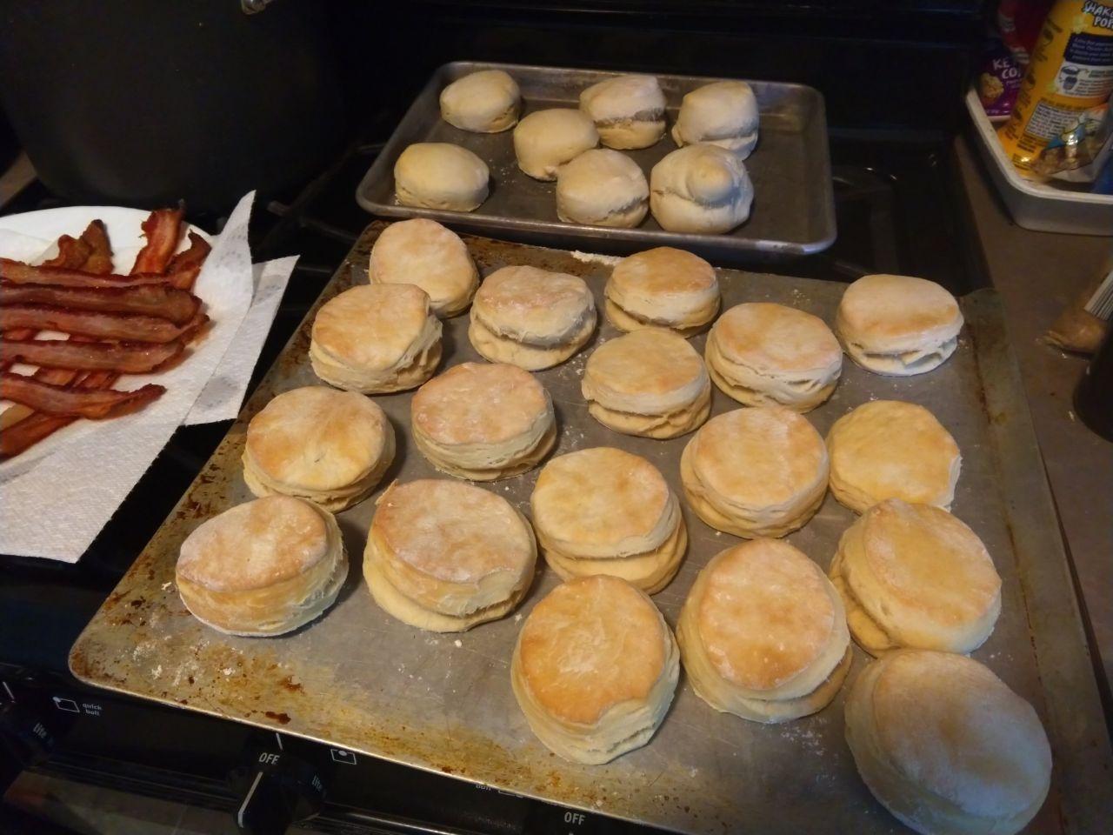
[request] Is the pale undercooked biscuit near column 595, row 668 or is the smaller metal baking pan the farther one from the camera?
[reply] My answer is the smaller metal baking pan.
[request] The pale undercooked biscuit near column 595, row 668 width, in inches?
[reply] Looks like 2.8in.
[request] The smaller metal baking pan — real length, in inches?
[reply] Estimated 12.1in.
